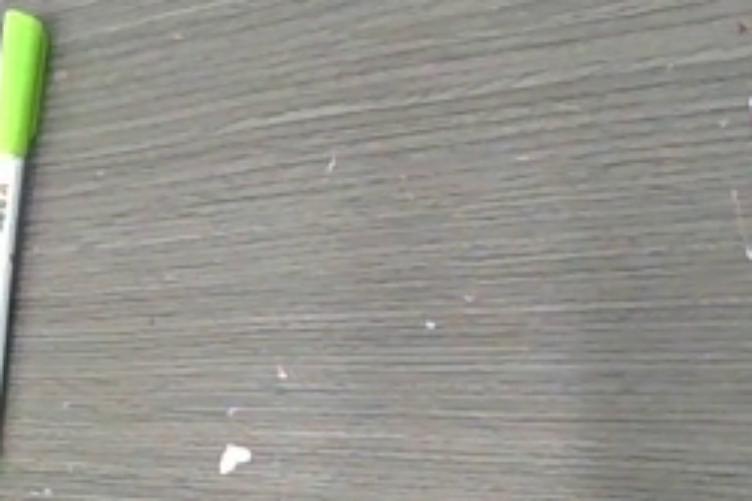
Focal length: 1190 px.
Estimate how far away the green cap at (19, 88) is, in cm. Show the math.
Actual span ≈ 4.1 cm
Edge pixels: (13, 155), (27, 17)
Apparent span = √((27 − 13)² + (155 − 17)²) = 139 px
Distance from the camera = focal length × actual span ÷ apparent span = 1190 × 4.1 ÷ 139 = 35.1 cm
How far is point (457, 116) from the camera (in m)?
0.286
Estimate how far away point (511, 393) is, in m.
0.277
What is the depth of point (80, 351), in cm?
34.9
